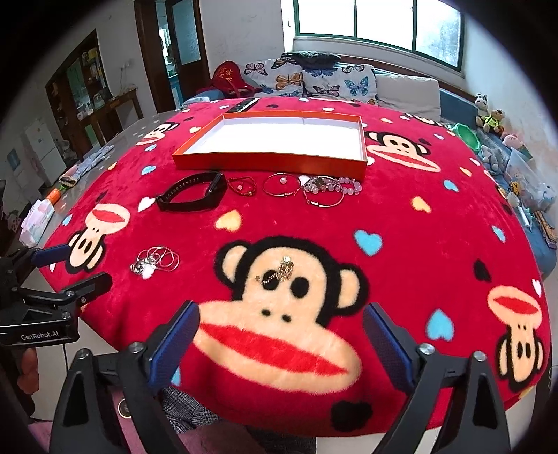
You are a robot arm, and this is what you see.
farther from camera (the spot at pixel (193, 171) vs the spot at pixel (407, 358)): the spot at pixel (193, 171)
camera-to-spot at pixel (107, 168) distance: 38.3 centimeters
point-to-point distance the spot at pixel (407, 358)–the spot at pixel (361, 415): 9.0 centimeters
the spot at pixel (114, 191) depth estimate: 29.9 centimeters
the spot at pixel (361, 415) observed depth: 10.7 centimeters
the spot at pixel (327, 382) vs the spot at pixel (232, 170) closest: the spot at pixel (327, 382)
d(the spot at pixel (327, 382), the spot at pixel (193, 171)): 32.6 centimeters
